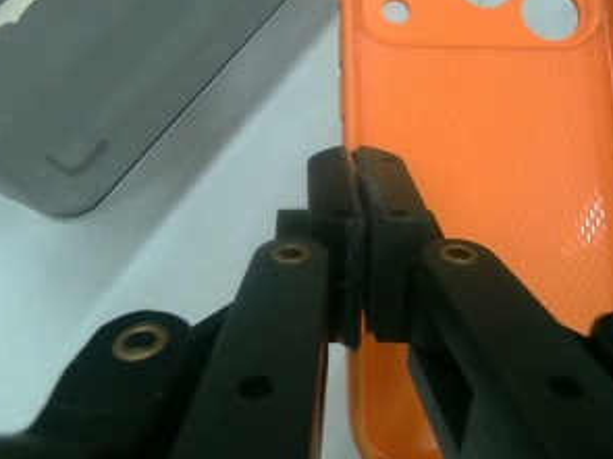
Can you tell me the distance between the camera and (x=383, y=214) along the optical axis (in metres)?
0.079

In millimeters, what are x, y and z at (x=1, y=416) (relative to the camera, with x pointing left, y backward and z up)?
(119, -178, -73)

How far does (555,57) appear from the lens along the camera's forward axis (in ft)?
0.357

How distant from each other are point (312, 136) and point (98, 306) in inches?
4.61

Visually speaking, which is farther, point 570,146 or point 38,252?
point 38,252

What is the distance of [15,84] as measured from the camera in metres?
0.220

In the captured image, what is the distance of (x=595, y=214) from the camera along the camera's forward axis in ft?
0.341

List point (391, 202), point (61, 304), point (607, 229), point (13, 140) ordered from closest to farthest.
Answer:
point (391, 202) < point (607, 229) < point (61, 304) < point (13, 140)

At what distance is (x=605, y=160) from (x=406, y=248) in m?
0.063

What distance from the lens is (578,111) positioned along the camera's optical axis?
107mm

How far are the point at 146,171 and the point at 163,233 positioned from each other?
31mm

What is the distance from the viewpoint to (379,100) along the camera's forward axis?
0.358ft

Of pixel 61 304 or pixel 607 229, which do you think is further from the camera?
pixel 61 304

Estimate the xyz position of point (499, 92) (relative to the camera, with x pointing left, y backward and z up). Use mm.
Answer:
(-47, -109, 34)

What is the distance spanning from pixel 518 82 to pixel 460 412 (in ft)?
0.269

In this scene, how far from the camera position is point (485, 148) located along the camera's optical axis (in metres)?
0.107

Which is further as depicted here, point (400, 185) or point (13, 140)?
point (13, 140)

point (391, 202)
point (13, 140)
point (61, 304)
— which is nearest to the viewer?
point (391, 202)

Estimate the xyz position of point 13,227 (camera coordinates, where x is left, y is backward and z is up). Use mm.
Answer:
(129, -201, 1)

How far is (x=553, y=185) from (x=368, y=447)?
7.4 cm

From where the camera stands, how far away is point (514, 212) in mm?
105

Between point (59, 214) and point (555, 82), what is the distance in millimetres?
195

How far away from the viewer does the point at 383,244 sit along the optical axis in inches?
3.09
